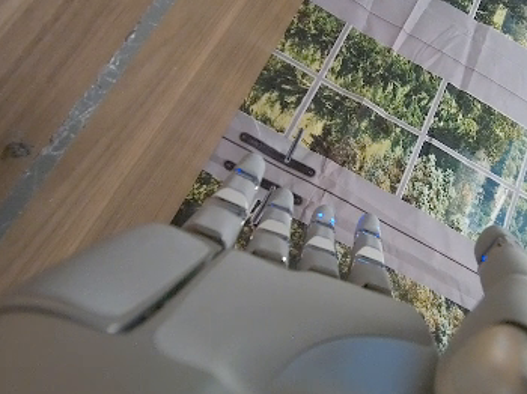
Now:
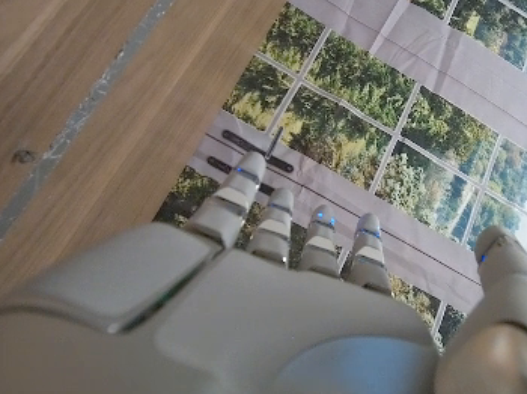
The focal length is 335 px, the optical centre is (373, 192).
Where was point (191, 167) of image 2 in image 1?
[208, 172]
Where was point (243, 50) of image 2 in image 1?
[260, 48]
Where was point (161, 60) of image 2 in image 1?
[177, 49]
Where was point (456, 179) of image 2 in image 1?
[488, 181]
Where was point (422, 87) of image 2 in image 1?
[448, 85]
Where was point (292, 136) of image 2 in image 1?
[313, 137]
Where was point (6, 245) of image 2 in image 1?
[0, 256]
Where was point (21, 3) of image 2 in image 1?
out of view
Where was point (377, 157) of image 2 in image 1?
[403, 158]
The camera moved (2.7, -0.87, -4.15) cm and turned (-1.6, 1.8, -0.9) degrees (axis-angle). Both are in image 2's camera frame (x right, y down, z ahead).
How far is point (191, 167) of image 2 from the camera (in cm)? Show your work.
Same point in image 1: (208, 172)
Lens distortion: small
With the camera's turn undone = (208, 172) rotated by (1.6, -1.8, 0.9) degrees = (195, 159)
Disparity in y = 159 − 167 = -8 px, too small to triangulate
Estimated depth ≈ 52.4 cm
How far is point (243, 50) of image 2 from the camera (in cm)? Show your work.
Same point in image 1: (260, 48)
Lens distortion: small, but non-square pixels can throw off triangulation
Estimated depth ≈ 52.3 cm
